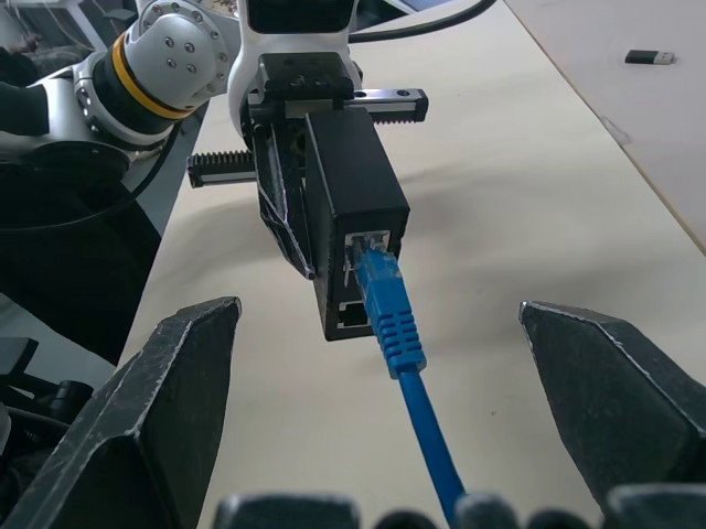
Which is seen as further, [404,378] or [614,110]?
[614,110]

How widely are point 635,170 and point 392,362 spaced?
0.901 ft

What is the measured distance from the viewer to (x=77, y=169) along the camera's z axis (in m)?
0.29

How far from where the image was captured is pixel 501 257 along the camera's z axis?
0.868 ft

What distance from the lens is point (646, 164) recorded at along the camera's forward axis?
28.8 cm

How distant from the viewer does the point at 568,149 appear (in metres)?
0.32

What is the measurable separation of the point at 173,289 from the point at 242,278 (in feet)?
0.20

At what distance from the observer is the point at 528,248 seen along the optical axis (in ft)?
0.87

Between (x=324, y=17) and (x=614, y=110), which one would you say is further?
(x=614, y=110)

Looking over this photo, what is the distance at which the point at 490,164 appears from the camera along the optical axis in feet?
1.06

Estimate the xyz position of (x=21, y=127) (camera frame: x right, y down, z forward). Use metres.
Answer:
(-0.202, -0.085, 0.265)

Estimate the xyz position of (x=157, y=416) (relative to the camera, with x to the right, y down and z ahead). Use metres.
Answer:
(-0.027, 0.021, 0.060)

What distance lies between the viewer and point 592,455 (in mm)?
75

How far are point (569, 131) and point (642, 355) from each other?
310 millimetres

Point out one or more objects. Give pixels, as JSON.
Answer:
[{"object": "blue Ethernet cable", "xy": [410, 376]}]

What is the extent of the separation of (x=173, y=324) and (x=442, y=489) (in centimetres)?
5.3

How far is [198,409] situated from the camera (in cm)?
7.2

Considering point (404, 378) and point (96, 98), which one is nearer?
point (404, 378)
